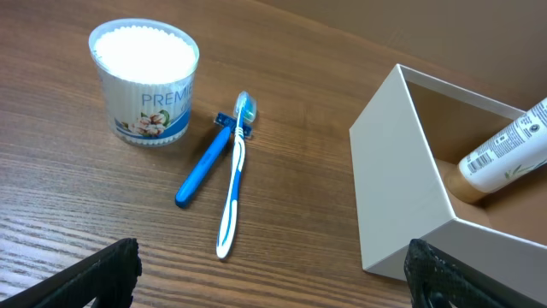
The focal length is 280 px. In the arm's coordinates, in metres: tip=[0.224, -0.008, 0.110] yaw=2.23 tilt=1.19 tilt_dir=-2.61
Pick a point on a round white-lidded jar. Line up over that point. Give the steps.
Round white-lidded jar: at (145, 54)
Spot straight below the gripper: below the image
Error right in the image: about -0.092 m
Error up in the image: about 0.167 m
Image right, in the arm's axes = (cos(yaw), sin(yaw)) = (cos(2.23), sin(2.23)) = (-0.612, 0.790)
Image up, in the arm's axes = (-sin(yaw), cos(yaw)) = (-0.790, -0.612)
Move = error right * image right + error up * image up = -0.092 * (-0.612, 0.790) + 0.167 * (-0.790, -0.612) = (-0.076, -0.175) m
New position = tip + move = (0.224, -0.008) + (-0.076, -0.175) = (0.148, -0.183) m
Distance to move = sqrt((-0.076)^2 + (-0.175)^2) = 0.191 m
Lined up before the move (within 0.02 m)? 0.191 >= 0.02, so no
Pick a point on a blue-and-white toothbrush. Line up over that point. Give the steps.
Blue-and-white toothbrush: at (245, 105)
Spot straight below the gripper: below the image
Error right in the image: about 0.001 m
Error up in the image: about 0.205 m
Image right, in the arm's axes = (cos(yaw), sin(yaw)) = (cos(2.23), sin(2.23)) = (-0.612, 0.790)
Image up, in the arm's axes = (-sin(yaw), cos(yaw)) = (-0.790, -0.612)
Move = error right * image right + error up * image up = 0.001 * (-0.612, 0.790) + 0.205 * (-0.790, -0.612) = (-0.163, -0.125) m
New position = tip + move = (0.224, -0.008) + (-0.163, -0.125) = (0.061, -0.133) m
Distance to move = sqrt((-0.163)^2 + (-0.125)^2) = 0.205 m
Lined up before the move (within 0.02 m)? 0.205 >= 0.02, so no
